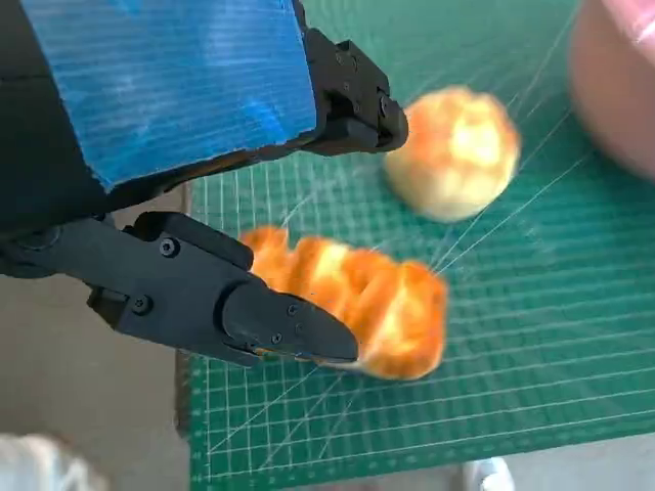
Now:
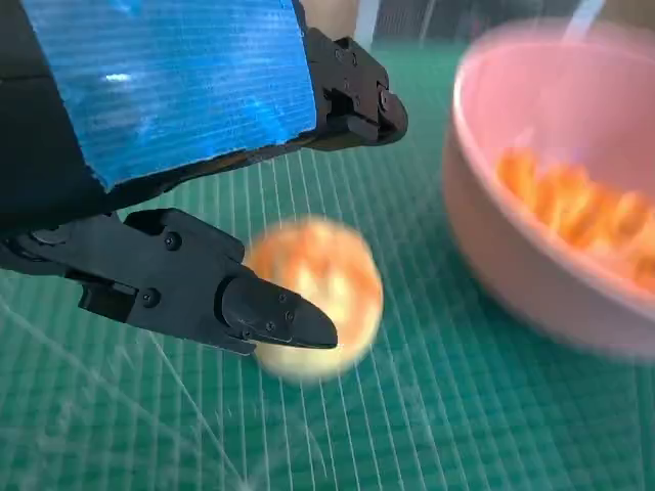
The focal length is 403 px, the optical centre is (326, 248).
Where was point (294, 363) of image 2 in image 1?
[452, 198]
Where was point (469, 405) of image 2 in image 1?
[590, 241]
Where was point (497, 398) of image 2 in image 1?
[616, 236]
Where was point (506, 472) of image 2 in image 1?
[623, 289]
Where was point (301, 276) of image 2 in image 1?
[462, 124]
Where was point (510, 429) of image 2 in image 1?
[627, 259]
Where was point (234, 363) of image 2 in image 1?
[392, 207]
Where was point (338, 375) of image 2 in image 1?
[477, 217]
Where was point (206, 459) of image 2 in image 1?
hidden
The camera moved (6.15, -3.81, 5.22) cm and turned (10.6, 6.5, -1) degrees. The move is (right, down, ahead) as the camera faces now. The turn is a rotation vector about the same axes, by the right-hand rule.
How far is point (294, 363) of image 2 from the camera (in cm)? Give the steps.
Match in image 1: (452, 198)
Lens distortion: small
With the camera's turn undone = (452, 198) rotated by (-10.6, -6.5, 1) degrees = (403, 275)
Parallax in x = 403 − 294 = 109 px
Pixels from centre = 403 − 326 = 77 px
Depth = (focal length × move right − pixels from centre × move ahead) ÷ parallax = (403 × 6.15 − 77 × 5.22) ÷ 109 = (2478.45 − 401.94) ÷ 109 = 2076.51 ÷ 109 = 19.1 cm
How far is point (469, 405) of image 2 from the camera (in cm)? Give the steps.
Match in image 1: (590, 241)
Lens distortion: small
With the camera's turn undone = (590, 241) rotated by (-10.6, -6.5, 1) degrees = (532, 318)
Parallax in y = 318 − 405 = -87 px
Pixels from centre = 318 − 248 = 70 px
Depth = (focal length × move down − pixels from centre × move ahead) ÷ parallax = (403 × (-3.81) − 70 × 5.22) ÷ (-87) = (-1535.43 − 365.4) ÷ (-87) = -1900.83 ÷ (-87) = 21.8 cm
